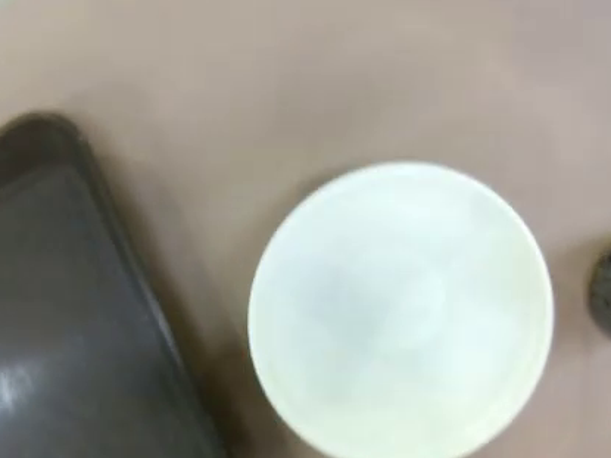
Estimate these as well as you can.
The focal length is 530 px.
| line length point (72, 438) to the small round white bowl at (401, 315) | 17 cm. |
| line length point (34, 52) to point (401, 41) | 17 cm. |
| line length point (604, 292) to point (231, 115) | 19 cm. |
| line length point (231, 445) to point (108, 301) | 9 cm. |
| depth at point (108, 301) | 22 cm. |
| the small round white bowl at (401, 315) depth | 23 cm. |
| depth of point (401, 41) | 23 cm. |
